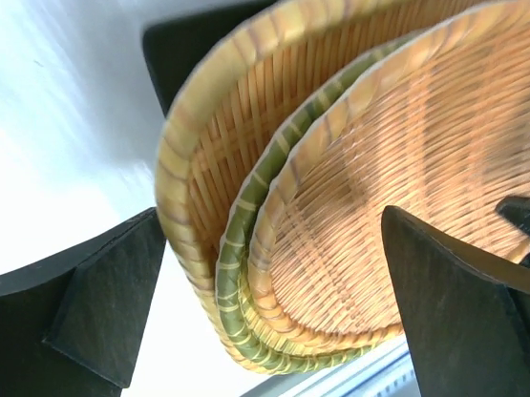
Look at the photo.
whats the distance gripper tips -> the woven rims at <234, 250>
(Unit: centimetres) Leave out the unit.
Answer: 2.7
